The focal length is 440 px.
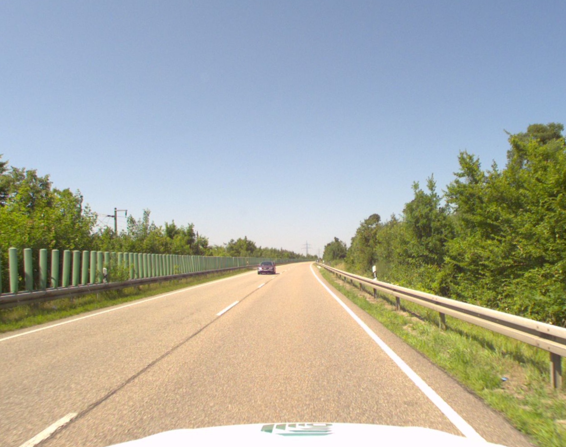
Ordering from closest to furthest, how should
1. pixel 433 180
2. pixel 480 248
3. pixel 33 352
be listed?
pixel 33 352 → pixel 480 248 → pixel 433 180

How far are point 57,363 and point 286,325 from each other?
4.86 metres

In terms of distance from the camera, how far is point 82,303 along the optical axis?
14.9 meters

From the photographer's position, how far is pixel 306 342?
308 inches

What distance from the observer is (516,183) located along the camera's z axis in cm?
1265

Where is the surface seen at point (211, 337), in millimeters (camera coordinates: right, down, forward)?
(-1400, 2238, 8570)

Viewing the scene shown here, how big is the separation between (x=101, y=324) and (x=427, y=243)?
50.1 ft

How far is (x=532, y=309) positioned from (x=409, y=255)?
13.4 meters

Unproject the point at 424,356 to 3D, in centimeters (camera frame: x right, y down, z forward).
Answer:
(221, 204, 665)

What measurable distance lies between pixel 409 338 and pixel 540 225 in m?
5.98

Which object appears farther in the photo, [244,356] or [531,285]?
[531,285]

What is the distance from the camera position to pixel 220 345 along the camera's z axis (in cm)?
786

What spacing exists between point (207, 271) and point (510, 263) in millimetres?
27308

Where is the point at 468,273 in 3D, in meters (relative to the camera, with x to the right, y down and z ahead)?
(6.76, 1.82, 15.75)

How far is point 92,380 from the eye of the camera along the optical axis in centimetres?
554

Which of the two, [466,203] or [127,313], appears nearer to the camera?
[127,313]

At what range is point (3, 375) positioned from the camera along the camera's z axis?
5.96m

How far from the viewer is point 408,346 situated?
7358mm

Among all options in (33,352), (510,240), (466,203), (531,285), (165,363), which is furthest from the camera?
(466,203)

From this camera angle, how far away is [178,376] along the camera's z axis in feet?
18.8

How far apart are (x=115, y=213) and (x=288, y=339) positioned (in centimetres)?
5392

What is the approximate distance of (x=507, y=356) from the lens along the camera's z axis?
20.2 ft

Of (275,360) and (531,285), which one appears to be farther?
(531,285)
